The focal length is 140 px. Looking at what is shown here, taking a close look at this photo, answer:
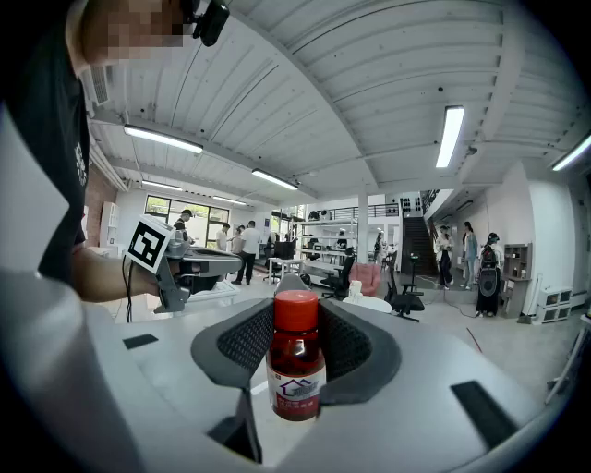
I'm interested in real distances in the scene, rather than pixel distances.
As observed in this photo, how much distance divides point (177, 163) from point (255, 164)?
6.639 ft

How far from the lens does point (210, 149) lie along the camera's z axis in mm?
2054

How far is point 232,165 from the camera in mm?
2947

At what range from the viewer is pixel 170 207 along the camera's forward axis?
4410 mm

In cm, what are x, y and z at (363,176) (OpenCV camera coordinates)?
(163.0, -135.7, 308.6)

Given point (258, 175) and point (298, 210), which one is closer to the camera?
point (258, 175)

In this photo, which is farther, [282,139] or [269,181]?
[269,181]

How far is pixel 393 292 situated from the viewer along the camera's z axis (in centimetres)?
169.4

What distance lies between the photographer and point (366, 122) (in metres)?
1.511

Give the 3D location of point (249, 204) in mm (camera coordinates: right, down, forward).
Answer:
(-1877, -1141, 5463)

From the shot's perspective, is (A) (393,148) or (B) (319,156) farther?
(B) (319,156)

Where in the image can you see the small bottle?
(297,355)

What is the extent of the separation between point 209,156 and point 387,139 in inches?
133.57

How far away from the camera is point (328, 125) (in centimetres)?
167.6

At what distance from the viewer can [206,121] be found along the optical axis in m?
1.557

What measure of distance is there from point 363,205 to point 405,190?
114.6cm

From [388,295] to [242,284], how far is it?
350.0cm

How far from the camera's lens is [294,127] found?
177.7 cm
